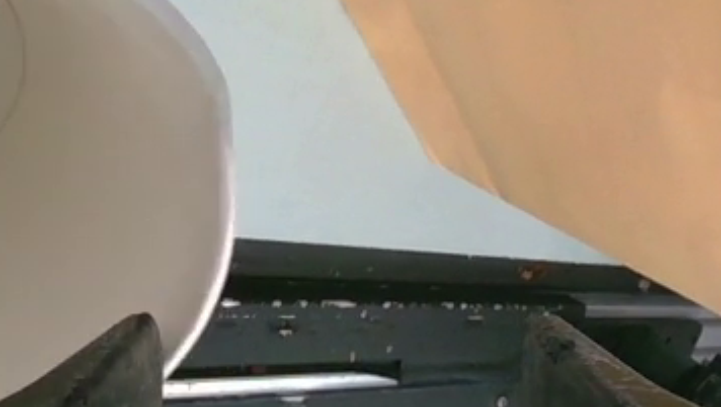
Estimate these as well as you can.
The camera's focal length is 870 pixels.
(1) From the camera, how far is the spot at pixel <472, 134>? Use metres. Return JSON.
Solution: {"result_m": 0.424}
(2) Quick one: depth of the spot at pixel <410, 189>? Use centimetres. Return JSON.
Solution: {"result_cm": 51.5}
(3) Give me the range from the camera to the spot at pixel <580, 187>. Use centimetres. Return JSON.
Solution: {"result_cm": 37.0}
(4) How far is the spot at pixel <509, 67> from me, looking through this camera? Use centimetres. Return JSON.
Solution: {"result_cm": 34.3}
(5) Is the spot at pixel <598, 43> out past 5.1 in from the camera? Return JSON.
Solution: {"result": true}
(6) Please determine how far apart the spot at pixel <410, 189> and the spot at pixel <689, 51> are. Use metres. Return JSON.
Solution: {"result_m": 0.275}
